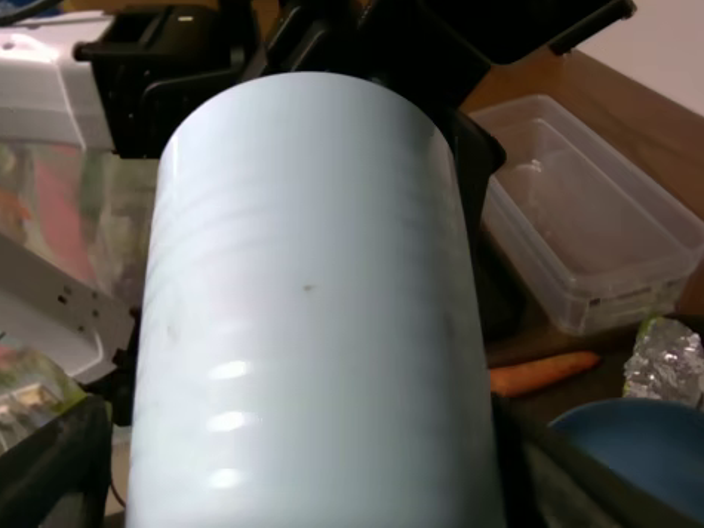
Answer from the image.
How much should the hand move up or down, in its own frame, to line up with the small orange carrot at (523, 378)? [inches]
down by 8.5 inches
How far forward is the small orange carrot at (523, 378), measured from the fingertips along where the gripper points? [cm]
approx. 28.8 centimeters
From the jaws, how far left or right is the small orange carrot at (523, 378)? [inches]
right by 8.2 inches
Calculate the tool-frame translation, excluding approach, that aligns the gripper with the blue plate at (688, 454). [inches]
right by 11.9 inches, down by 8.7 inches
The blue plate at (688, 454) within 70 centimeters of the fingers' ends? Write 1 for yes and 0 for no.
1
